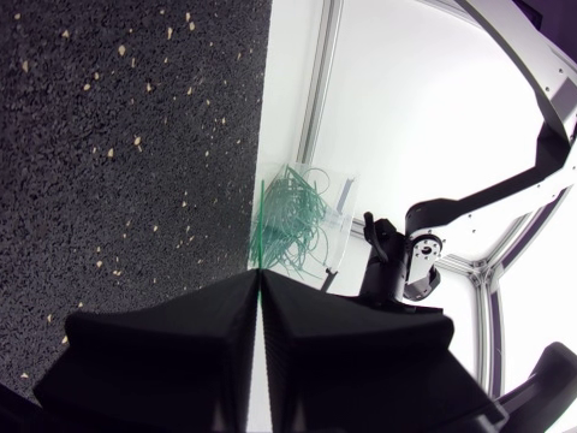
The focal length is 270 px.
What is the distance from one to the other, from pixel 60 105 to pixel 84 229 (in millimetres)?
71

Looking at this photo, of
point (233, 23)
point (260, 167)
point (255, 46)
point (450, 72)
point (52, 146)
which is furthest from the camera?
point (450, 72)

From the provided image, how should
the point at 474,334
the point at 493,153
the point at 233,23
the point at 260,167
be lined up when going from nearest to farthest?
the point at 233,23, the point at 260,167, the point at 493,153, the point at 474,334

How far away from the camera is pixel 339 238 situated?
0.451m

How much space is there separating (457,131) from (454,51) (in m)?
0.212

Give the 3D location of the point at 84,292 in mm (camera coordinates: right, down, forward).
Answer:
(-125, 50, 131)

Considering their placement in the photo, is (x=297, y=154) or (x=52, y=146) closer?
(x=52, y=146)

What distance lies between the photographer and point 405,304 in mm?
285

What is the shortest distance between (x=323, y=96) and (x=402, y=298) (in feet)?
1.674

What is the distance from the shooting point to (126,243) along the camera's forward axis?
16.4cm

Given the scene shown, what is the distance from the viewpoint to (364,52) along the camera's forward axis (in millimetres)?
552

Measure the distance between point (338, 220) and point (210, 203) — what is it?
10.69 inches

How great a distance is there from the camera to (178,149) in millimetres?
188

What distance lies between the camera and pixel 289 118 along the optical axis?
524mm

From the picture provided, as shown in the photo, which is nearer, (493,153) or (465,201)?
(465,201)

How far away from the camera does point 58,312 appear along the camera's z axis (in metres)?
0.110

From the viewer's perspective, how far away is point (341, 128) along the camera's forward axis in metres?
0.707

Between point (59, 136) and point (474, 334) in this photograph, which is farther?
point (474, 334)

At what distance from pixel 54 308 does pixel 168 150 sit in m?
0.132

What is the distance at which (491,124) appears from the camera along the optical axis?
0.541 metres

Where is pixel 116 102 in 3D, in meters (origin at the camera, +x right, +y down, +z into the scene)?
(-0.089, -0.059, 0.112)

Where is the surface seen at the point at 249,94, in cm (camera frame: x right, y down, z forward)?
(-4.0, -13.1, 27.1)

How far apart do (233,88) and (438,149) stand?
621 mm
